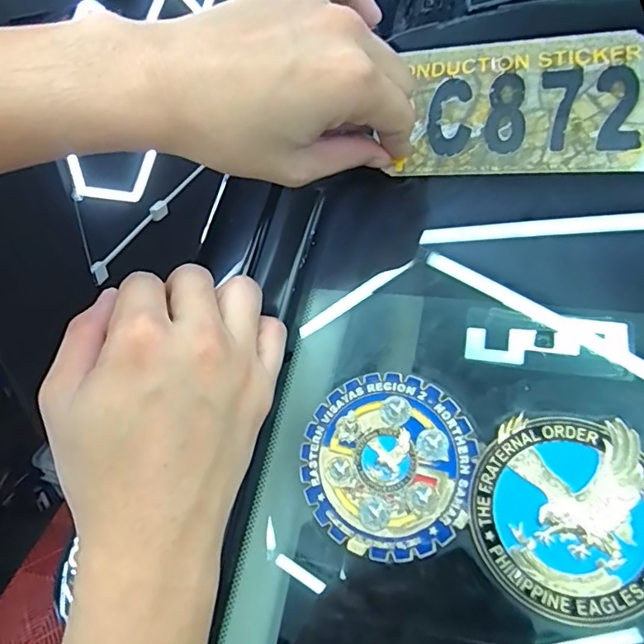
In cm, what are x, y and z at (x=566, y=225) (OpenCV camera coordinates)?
(29.4, -11.6, 62.6)

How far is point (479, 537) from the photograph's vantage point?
205 millimetres

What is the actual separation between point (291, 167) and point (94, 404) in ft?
0.40

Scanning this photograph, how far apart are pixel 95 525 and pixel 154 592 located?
0.105ft

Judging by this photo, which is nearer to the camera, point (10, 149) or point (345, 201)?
point (10, 149)

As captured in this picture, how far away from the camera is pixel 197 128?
0.645 feet

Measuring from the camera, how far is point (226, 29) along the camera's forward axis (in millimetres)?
196

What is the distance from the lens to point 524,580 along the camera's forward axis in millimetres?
197

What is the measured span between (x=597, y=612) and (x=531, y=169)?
18.6 centimetres

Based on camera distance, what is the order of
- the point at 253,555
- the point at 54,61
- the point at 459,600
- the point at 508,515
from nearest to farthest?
the point at 54,61 < the point at 508,515 < the point at 253,555 < the point at 459,600

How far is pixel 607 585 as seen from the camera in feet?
0.62

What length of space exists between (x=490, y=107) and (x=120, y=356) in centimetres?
21.8

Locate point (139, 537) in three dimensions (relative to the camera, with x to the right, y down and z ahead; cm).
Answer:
(-6.5, 7.7, 18.9)

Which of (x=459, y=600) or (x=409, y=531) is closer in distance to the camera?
(x=409, y=531)

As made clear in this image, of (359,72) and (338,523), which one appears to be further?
(338,523)

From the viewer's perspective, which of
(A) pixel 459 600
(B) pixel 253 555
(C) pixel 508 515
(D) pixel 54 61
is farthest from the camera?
(A) pixel 459 600

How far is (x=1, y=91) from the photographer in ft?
0.55

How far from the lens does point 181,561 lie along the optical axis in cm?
19.4

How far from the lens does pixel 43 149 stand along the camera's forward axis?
0.19 metres

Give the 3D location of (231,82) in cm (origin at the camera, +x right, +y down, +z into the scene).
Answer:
(-3.4, -9.1, 19.3)

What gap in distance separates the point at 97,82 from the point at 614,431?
0.23m

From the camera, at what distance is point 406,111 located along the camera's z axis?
216 mm

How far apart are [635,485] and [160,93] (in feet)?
0.74
